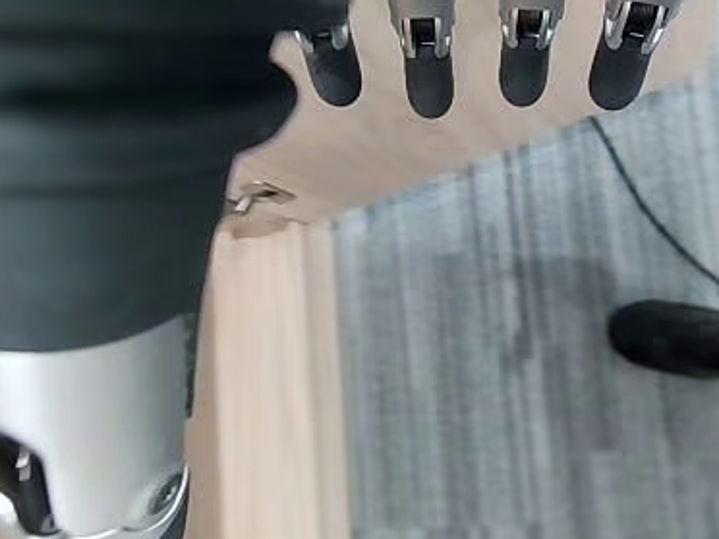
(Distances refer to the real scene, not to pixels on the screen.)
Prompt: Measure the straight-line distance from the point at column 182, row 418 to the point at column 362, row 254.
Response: Roughly 60.1cm in a straight line.

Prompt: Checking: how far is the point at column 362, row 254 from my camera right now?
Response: Estimated at 69.0cm.

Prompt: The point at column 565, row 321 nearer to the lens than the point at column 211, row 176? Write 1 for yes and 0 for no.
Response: 0

